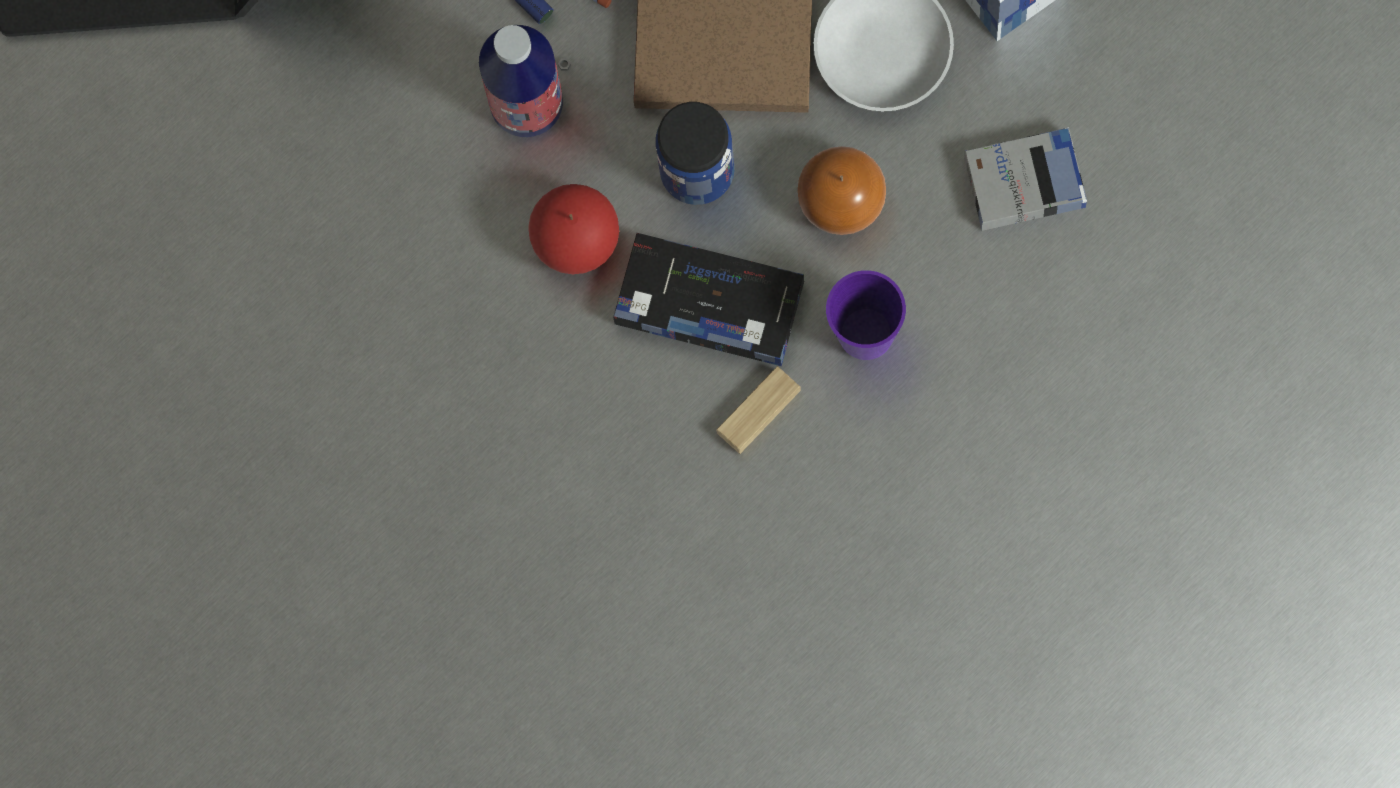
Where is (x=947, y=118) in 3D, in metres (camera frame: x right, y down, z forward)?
(0.214, -0.238, 4.468)

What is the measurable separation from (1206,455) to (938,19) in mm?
443

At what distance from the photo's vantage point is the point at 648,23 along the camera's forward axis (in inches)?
176.04

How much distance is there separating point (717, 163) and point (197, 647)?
1.976ft

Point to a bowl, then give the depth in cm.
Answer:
(883, 50), 447.9 cm

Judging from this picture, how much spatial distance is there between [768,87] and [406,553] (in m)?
0.508

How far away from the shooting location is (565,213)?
4.387 m

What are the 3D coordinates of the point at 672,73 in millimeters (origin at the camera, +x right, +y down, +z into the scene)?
(-24, -276, 4461)

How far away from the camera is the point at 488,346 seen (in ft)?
14.558

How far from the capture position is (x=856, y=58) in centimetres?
447.8

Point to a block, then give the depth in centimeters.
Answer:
[758,410], 439.9 centimeters

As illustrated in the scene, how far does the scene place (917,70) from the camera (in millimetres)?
4473

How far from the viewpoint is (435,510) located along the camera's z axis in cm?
440.7

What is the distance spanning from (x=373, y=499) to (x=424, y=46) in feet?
1.323

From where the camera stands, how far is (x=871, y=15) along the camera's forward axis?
4486mm

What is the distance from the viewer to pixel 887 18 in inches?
176.58
